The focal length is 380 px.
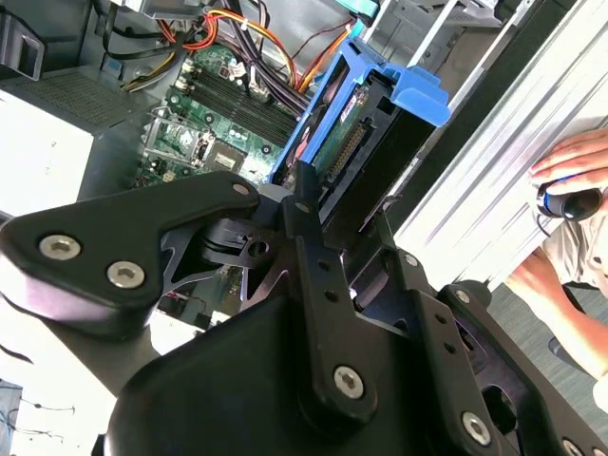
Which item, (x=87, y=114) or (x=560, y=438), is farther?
(x=87, y=114)

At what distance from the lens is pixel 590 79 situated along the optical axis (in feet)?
1.366

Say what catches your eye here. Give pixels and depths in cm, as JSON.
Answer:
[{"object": "disk", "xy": [346, 152], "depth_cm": 13.3}]

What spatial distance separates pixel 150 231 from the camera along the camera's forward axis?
0.262 feet

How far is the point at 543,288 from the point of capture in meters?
0.615

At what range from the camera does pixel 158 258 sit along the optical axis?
7.5cm

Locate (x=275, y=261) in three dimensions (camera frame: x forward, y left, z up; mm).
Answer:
(104, 8, -10)

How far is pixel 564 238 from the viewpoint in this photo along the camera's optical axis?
71.3 centimetres

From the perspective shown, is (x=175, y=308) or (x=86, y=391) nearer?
(x=86, y=391)

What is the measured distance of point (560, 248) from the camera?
2.371 ft

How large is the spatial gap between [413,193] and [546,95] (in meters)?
0.258

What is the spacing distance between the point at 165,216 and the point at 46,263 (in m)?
0.028

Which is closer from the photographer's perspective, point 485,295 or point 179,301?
point 179,301

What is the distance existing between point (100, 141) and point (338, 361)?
1.077ft

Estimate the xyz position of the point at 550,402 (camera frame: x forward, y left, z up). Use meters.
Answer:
(0.088, -0.058, -0.042)

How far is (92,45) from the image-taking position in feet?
1.348

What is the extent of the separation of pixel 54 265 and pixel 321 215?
0.091m

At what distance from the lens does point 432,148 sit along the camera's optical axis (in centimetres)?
28.6
